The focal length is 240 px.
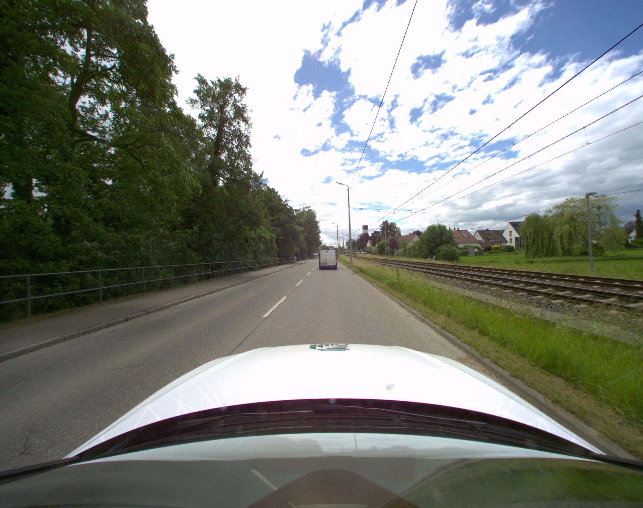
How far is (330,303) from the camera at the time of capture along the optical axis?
7.47 metres

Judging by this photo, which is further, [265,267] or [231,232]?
[265,267]

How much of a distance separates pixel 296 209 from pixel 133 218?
122ft

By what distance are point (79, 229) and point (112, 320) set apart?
22.0 feet

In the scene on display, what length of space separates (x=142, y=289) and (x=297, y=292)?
6835mm

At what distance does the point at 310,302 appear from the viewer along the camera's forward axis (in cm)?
774

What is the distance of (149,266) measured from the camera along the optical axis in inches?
451

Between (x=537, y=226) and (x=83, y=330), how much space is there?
71.3 m

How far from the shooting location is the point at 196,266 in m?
14.7

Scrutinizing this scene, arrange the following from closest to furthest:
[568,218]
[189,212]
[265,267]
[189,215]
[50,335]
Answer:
[50,335], [189,212], [189,215], [265,267], [568,218]

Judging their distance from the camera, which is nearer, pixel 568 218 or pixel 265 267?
pixel 265 267

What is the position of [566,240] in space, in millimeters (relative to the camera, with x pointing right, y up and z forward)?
(47771, 2313, 47870)

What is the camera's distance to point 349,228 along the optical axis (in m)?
26.0

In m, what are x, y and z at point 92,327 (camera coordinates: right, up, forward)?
(-5.43, -1.71, 5.60)

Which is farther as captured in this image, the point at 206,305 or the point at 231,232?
the point at 231,232

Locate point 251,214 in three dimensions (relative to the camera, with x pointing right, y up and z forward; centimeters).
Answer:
(-530, 266, 1724)

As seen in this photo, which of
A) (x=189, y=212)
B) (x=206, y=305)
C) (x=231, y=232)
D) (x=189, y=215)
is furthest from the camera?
(x=231, y=232)

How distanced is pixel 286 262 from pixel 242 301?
40785 mm

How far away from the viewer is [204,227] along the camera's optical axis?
52.9 feet

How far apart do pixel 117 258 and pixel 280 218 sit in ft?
116

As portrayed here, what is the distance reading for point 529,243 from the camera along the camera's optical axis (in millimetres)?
55179

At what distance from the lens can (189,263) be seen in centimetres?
1412

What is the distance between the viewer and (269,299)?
8.58 metres
